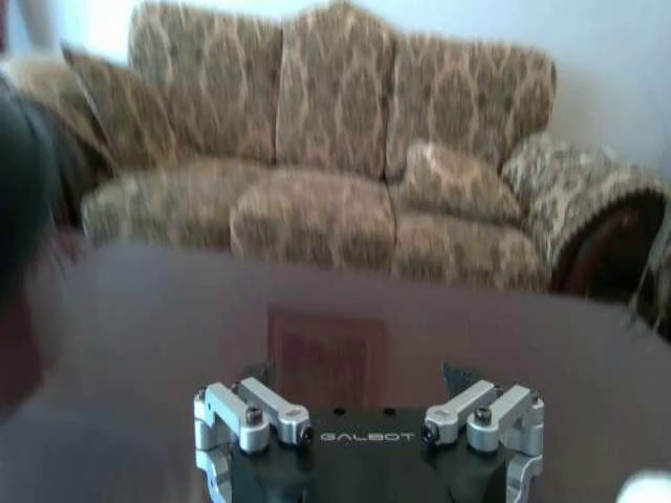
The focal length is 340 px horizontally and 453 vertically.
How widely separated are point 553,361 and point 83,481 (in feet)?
2.244

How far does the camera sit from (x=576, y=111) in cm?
184.1

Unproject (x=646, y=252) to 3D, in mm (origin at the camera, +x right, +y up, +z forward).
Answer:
(1013, 10, 1098)

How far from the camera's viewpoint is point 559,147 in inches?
53.36

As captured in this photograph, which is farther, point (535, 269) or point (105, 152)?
point (105, 152)

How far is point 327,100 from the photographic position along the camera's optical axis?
5.272 feet

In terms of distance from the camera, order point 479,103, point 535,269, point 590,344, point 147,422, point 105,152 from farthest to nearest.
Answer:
point 479,103 > point 105,152 > point 535,269 > point 590,344 > point 147,422

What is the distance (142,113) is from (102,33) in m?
0.951

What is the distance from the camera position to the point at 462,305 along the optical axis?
70.8cm

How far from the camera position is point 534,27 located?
1.748 meters

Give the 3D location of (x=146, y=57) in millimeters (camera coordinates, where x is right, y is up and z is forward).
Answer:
(-913, 714, 1612)

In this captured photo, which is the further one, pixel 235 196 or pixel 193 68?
pixel 193 68

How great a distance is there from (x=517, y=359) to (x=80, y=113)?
1.485m

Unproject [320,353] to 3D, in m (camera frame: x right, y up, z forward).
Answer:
(-0.028, -0.117, 0.546)

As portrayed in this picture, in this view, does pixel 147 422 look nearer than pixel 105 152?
Yes

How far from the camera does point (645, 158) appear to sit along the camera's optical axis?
6.102ft

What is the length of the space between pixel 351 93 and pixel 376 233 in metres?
0.704

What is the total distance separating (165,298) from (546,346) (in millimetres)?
711

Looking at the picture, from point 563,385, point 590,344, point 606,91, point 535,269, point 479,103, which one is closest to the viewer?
point 563,385

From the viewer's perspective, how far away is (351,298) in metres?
0.695

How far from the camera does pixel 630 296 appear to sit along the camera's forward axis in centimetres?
115.1

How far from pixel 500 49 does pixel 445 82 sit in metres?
0.279

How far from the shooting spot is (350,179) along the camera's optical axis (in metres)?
1.560
